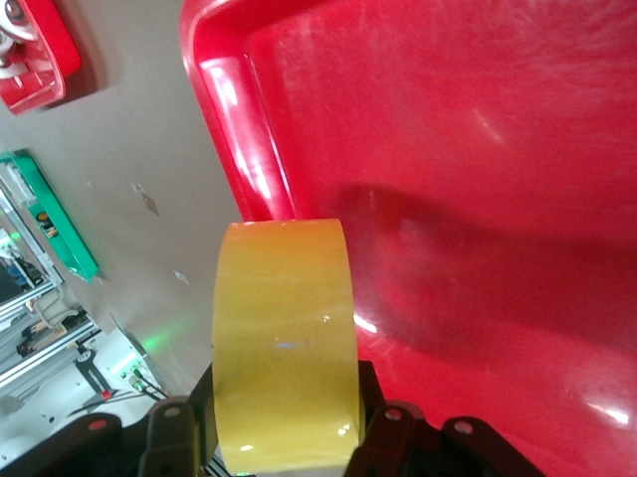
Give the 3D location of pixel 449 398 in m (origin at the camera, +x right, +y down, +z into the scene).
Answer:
(0.086, 0.106, 0.256)

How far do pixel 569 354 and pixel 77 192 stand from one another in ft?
2.468

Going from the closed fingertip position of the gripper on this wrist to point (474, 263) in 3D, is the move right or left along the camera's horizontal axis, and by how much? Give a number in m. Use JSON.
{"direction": "right", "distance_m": 0.086}

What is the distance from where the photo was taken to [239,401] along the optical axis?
0.134m

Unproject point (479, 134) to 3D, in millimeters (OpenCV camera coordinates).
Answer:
(64, -43, 155)

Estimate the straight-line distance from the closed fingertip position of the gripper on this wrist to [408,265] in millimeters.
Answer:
93

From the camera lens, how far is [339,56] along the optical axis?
0.180 metres

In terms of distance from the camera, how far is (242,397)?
13.4cm

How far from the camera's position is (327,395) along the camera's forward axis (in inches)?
5.29

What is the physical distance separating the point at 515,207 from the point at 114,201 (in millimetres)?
543

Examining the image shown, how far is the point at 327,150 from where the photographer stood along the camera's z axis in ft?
0.710

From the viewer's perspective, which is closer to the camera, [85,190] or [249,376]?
[249,376]

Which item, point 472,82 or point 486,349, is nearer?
point 472,82

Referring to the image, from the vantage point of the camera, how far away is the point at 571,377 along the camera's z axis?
0.183m

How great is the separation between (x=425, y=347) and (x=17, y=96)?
66.1cm

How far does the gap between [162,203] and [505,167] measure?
0.371 m

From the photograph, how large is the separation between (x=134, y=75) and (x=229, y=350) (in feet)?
0.947

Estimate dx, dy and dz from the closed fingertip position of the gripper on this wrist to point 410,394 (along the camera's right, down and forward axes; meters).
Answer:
(0.077, 0.054, 0.120)

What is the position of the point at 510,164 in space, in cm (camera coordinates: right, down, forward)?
(7.5, -3.0, 15.3)

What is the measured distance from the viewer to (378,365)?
294 mm

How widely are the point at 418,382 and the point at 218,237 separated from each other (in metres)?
0.224

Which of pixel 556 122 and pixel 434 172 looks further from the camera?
pixel 434 172

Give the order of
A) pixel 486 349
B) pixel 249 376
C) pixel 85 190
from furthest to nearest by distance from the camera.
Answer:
pixel 85 190 > pixel 486 349 > pixel 249 376

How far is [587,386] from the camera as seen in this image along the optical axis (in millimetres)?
180

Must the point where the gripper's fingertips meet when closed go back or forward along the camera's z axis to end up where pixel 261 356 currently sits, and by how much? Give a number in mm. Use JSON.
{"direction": "back", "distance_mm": 29}

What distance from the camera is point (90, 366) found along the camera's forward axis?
3.426ft

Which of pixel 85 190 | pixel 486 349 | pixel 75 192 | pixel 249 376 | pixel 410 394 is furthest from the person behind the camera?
pixel 75 192
